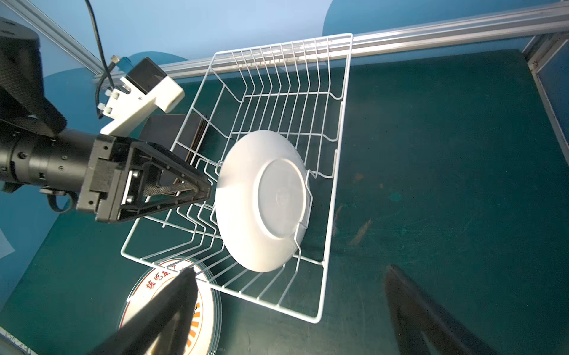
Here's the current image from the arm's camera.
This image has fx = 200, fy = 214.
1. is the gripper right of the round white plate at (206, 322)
Yes
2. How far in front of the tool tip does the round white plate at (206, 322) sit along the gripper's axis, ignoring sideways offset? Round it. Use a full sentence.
Along the gripper's pointing direction, the round white plate at (206, 322) lies ahead of the fingertips by 0.13 m.
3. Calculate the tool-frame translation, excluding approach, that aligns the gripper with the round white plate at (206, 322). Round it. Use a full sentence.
The sideways and vertical offset from the gripper's axis to the round white plate at (206, 322) is 0.14 m left and 0.30 m down.
